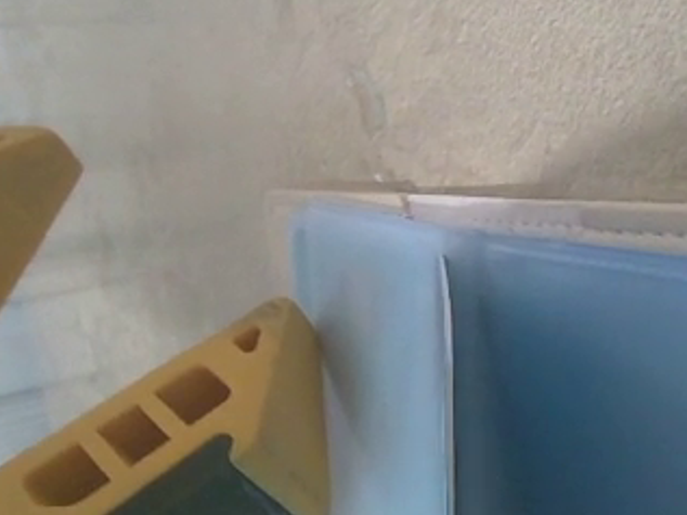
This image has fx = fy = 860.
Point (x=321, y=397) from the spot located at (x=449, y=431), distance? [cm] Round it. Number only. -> 5
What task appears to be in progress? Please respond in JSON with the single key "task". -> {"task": "grasping or positioning a flat blue item"}
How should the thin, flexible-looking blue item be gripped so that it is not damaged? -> Gently, by its edge
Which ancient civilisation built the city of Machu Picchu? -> Machu Picchu was built by the Inca civilisation in the fifteenth century.
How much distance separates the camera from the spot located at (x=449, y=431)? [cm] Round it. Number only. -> 11
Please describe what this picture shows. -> Yellow gripper fingers, one with rectangular openings and a dark pad, are positioned beside a flat, translucent-looking blue item on a pale, textured surface.
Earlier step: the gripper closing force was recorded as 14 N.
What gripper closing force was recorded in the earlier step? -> 14 N
